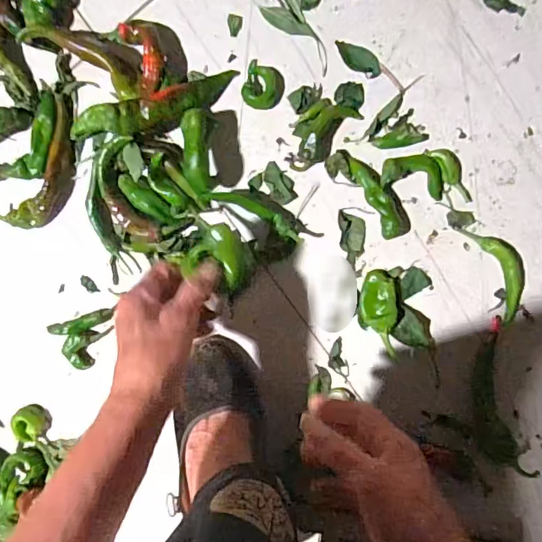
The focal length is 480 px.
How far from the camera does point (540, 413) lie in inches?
19.33

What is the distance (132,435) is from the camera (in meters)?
0.324

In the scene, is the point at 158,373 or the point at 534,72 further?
the point at 534,72

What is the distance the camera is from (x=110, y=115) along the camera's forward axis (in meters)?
0.432

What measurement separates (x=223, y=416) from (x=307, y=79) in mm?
336

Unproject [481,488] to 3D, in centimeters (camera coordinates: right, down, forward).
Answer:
(21.6, 22.3, 49.4)

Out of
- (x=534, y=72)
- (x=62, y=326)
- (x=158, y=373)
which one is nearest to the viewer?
(x=158, y=373)

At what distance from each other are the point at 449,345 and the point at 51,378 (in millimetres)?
426

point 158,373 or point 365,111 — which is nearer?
point 158,373

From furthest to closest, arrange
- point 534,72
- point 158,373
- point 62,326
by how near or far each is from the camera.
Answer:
point 62,326 > point 534,72 > point 158,373

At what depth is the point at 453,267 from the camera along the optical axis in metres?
0.475

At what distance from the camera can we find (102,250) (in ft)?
1.640

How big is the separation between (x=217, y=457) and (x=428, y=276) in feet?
0.879

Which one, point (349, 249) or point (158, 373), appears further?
point (349, 249)

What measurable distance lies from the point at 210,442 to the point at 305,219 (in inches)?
9.26

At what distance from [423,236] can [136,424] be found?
0.313m

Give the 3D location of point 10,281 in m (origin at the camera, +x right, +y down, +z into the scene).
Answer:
(-0.278, 0.011, 0.517)

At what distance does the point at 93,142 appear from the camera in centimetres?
48.7

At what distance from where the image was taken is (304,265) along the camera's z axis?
486mm

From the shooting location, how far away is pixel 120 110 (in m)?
0.432

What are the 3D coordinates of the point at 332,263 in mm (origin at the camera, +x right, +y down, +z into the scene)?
(62, -8, 483)

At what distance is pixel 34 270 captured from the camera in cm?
51.1

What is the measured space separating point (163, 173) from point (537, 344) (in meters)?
0.405
